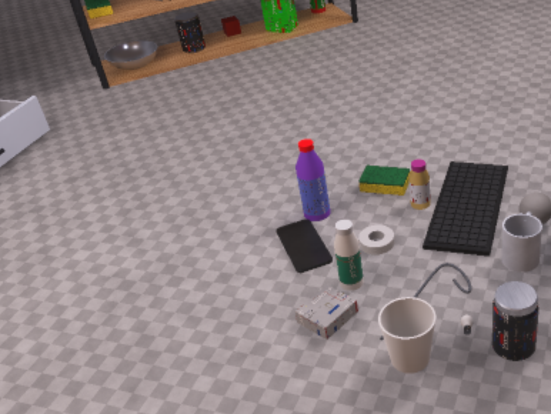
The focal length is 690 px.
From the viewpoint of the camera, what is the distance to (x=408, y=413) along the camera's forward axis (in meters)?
1.016

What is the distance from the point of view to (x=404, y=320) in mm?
1100

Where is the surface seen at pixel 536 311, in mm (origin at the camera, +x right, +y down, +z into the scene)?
(392, 160, 1000)

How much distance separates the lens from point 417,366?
41.87 inches

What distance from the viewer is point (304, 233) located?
140.4 centimetres

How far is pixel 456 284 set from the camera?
1.211m

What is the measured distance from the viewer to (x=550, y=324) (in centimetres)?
109.8

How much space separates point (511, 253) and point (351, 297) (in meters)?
0.300

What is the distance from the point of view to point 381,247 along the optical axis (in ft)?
4.309

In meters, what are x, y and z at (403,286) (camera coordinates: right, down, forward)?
(0.232, 0.145, 1.239)

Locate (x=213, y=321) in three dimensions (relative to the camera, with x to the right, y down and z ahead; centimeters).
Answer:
(-10.7, 20.4, 125.6)

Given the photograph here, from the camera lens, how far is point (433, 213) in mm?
1377

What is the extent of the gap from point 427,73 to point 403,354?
109.4 centimetres

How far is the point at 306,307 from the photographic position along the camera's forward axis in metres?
1.200
